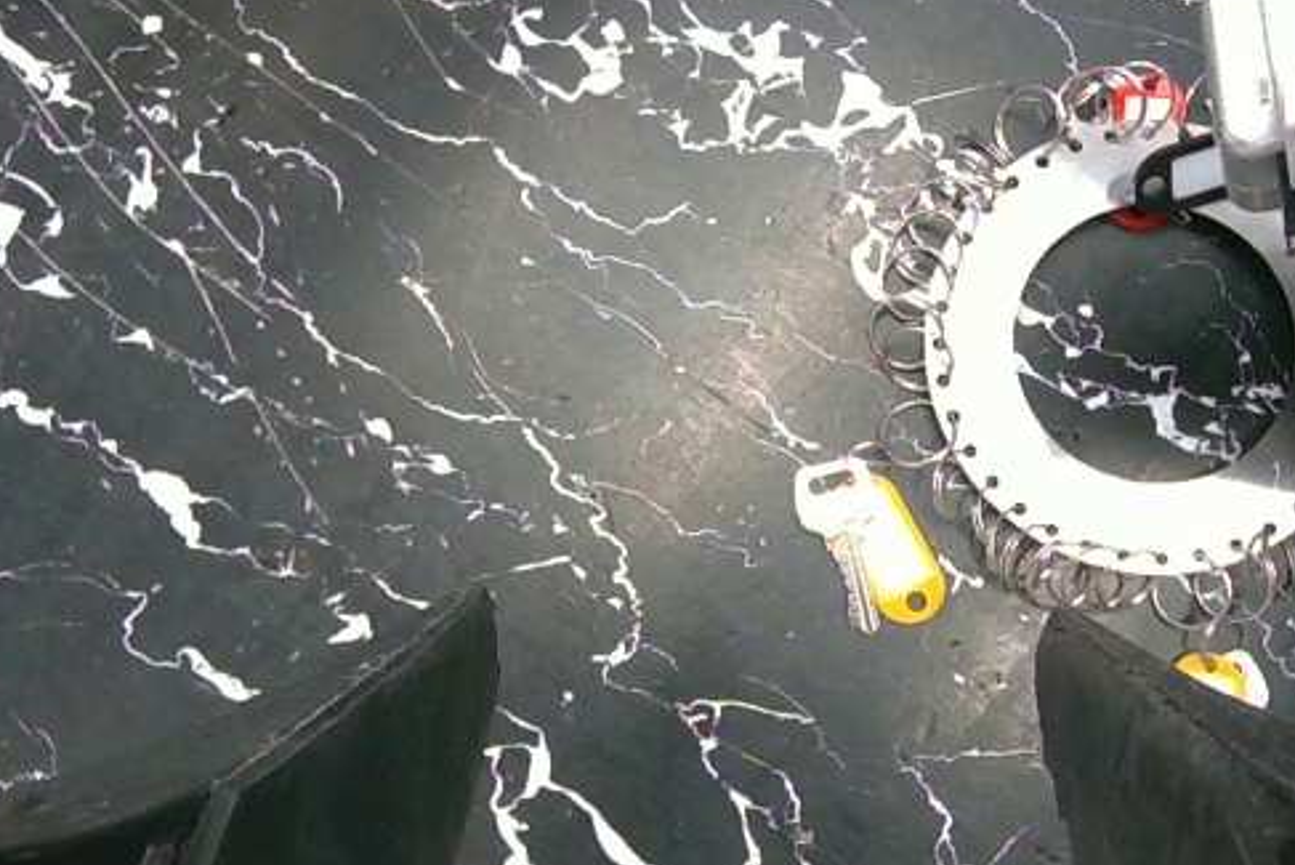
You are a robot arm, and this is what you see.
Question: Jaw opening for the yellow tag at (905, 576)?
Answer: I'd put it at 2.0 centimeters.

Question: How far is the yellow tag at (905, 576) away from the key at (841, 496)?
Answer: Around 3.1 centimeters.

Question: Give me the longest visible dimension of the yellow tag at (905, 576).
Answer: Maybe 3.6 centimeters.

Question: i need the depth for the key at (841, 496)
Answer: Its depth is about 32.0 centimeters.

